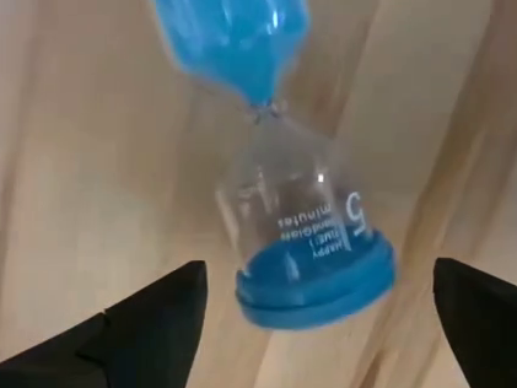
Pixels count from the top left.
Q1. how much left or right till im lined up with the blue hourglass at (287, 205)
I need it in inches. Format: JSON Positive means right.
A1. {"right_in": -0.4}

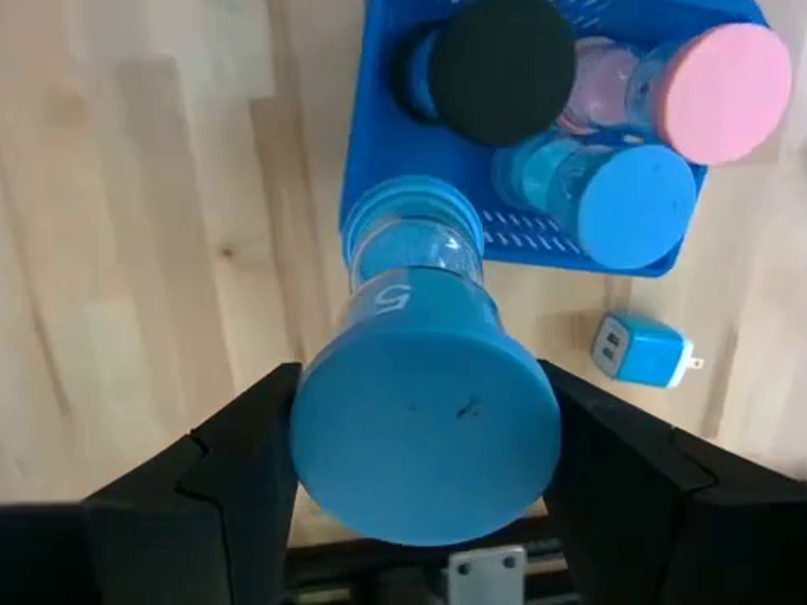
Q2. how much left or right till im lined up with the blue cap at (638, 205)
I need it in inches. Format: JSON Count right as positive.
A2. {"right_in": 3.2}

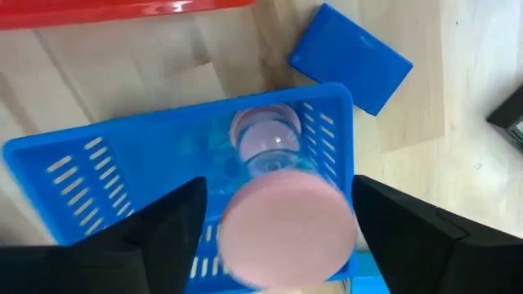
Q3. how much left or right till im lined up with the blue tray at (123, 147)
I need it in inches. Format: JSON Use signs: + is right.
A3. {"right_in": -4.0}

